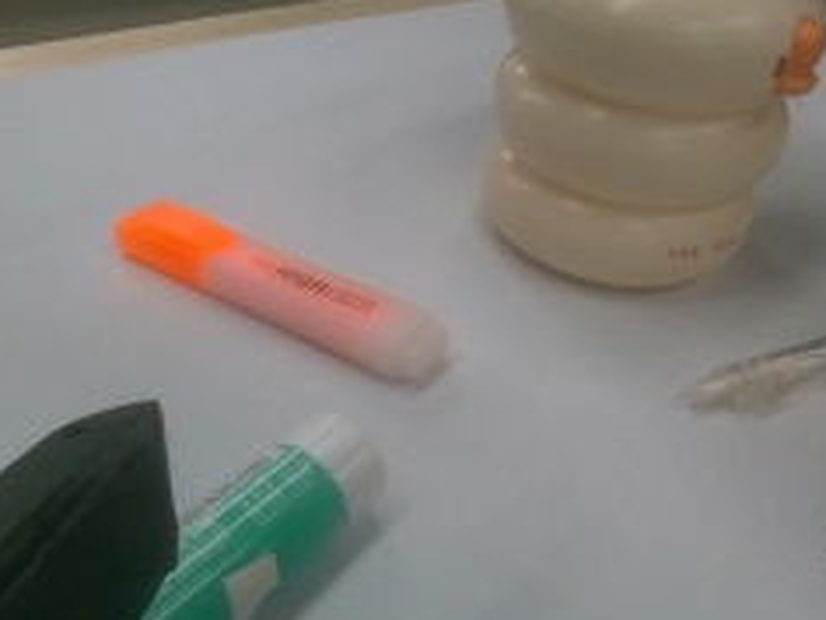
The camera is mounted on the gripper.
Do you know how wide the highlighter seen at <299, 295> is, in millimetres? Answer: About 23 millimetres, judging by the image.
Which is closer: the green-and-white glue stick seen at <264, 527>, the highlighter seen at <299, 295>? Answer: the green-and-white glue stick
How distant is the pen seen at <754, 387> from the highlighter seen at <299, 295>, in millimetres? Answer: That's roughly 142 millimetres.
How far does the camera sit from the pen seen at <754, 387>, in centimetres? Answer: 23.3 centimetres or so.
